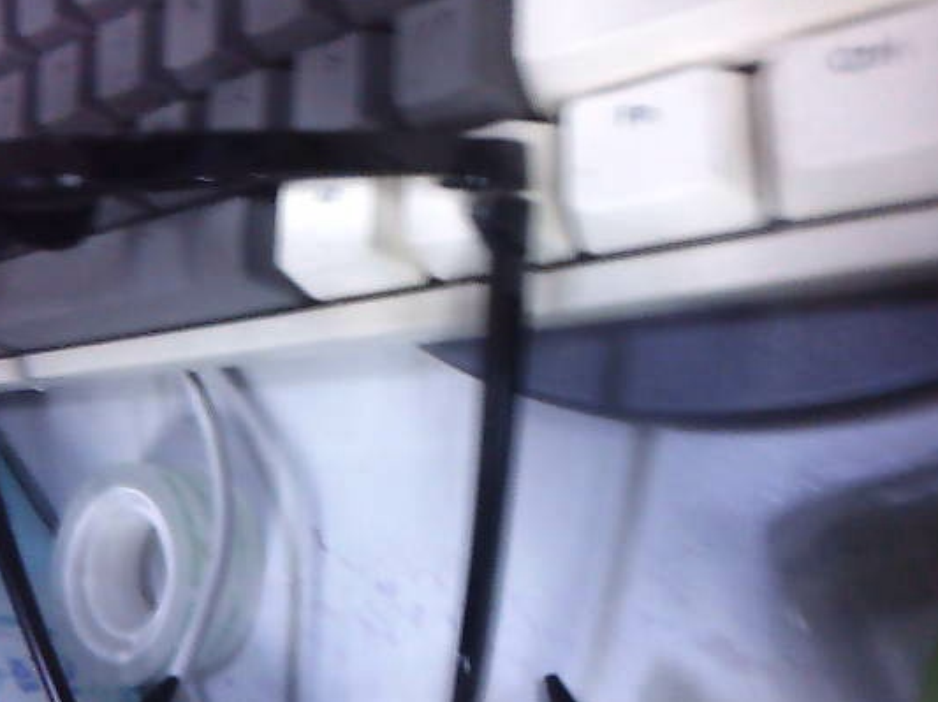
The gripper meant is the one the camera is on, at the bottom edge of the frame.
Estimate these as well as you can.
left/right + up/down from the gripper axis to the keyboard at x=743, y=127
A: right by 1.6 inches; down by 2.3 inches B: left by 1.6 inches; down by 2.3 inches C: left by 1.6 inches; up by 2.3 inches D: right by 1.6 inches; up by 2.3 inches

D

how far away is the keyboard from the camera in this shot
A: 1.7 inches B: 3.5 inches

B

